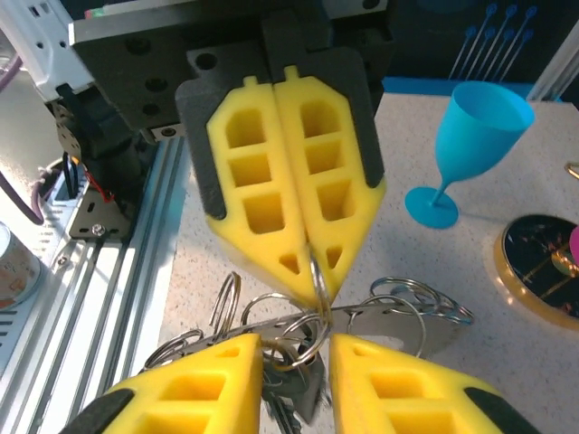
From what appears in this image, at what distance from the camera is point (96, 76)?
0.10 metres

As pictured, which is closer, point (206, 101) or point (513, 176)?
point (206, 101)

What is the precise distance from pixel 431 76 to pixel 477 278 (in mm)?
471

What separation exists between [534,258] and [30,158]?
0.68 metres

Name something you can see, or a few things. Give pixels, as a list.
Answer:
- keyring (398,316)

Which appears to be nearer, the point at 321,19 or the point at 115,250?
the point at 321,19

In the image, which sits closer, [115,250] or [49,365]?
[49,365]

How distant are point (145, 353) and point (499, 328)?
0.38 metres

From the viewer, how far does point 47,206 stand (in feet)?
1.46

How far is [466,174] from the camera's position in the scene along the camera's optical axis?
40.3 cm

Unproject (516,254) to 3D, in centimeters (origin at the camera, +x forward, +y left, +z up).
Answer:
(42.9, -27.5, -4.1)

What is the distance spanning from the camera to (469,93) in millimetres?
388

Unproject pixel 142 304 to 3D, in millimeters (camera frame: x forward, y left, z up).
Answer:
(380, 160, -90)

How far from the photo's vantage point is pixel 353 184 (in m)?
0.10

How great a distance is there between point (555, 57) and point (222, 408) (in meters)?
0.89

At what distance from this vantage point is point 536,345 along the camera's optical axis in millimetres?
382

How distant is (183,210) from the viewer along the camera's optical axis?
1.500 feet

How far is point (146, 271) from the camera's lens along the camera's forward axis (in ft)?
1.33
